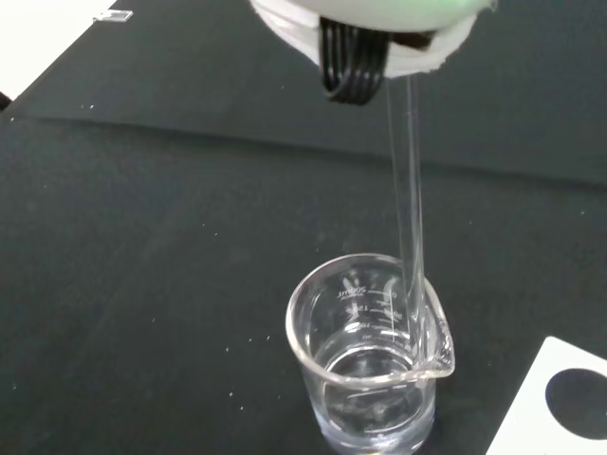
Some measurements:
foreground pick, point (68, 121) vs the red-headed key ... No red-headed key visible
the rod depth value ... 42.5 cm
